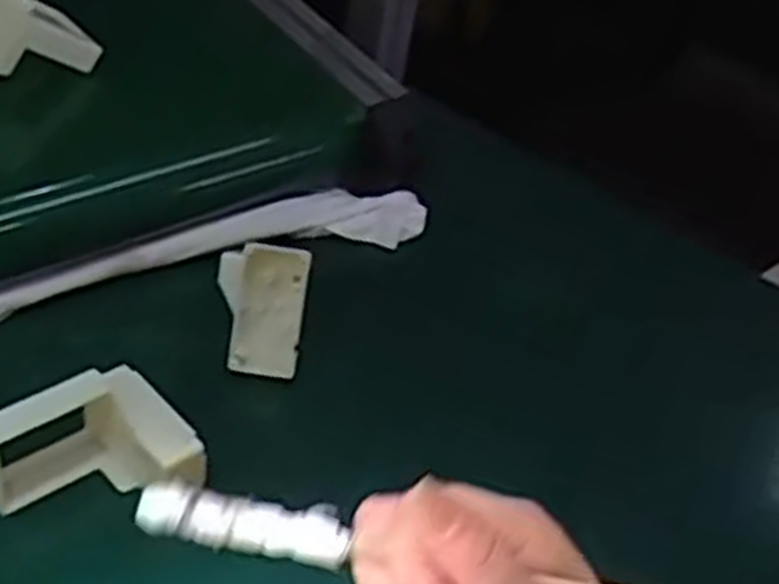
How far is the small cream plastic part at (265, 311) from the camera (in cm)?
63.0
